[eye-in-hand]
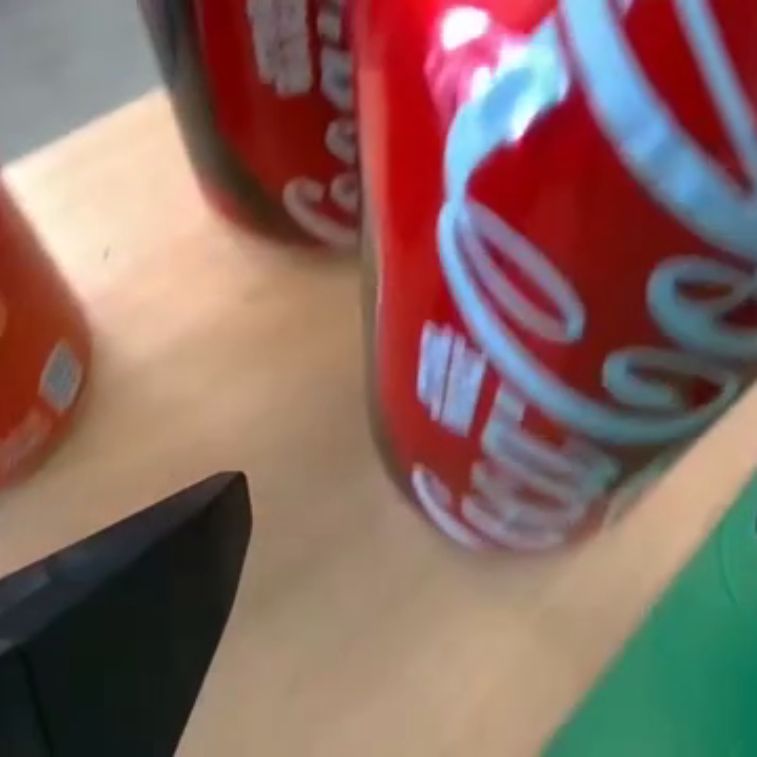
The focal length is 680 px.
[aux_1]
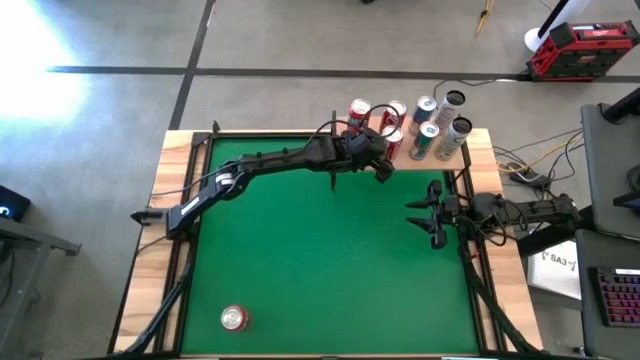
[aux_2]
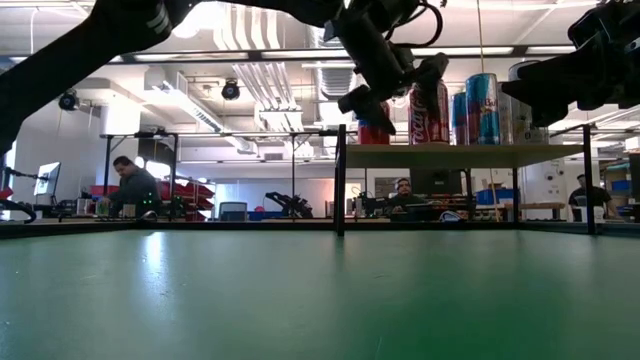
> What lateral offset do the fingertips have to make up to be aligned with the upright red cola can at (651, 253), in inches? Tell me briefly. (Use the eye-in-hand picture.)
For the upright red cola can at (651, 253): 0.4 inches right.
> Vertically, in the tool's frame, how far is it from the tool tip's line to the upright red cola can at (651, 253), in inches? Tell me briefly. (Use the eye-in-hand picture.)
Estimate: 1.8 inches up.
